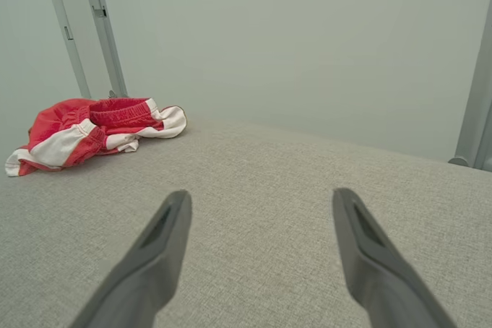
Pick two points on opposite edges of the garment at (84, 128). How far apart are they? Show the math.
Actual size ≈ 19.1 cm
Endpoints: (28, 143), (177, 106)
Apparent size = √((177 − 28)² + (143 − 106)²) = 154 px
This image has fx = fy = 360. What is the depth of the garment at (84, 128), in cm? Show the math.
Depth = focal length × actual size / apparent size = 360 × 19.1 / 154 = 44.6 cm
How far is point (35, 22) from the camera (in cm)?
91.8
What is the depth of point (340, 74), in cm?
73.4
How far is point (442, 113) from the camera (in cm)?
65.1
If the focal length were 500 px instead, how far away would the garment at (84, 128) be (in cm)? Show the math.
Depth = focal length × actual size / apparent size = 500 × 19.1 / 154 = 62.0 cm
